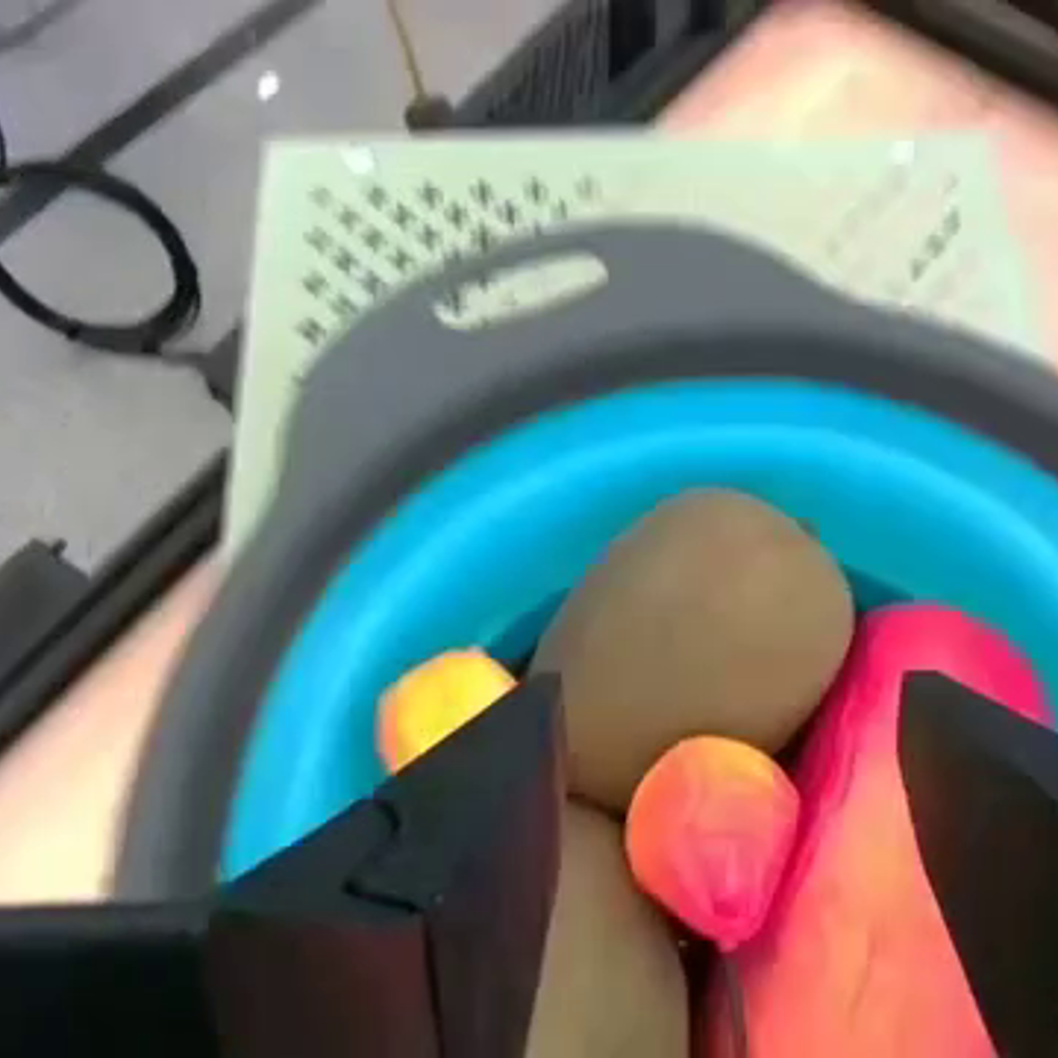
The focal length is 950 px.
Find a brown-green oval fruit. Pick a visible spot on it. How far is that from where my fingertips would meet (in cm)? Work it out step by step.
Where the fingertips would meet: at (726, 704), depth ≈ 11.0 cm
Brown-green oval fruit: at (695, 645), depth ≈ 17.2 cm
Forward = object depth - fingertip depth = 17.2 - 11.0 = 6.2 cm
Right of the fingertips ≈ 0.0 cm
Down from the fingertips ≈ 0.0 cm
Total distance = sqrt(forward^2 + right^2 + down^2) = sqrt(6.2^2 + 0.0^2 + 0.0^2) = 6.2 cm
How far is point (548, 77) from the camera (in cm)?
59.3
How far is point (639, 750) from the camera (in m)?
0.176
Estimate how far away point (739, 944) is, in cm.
16.0
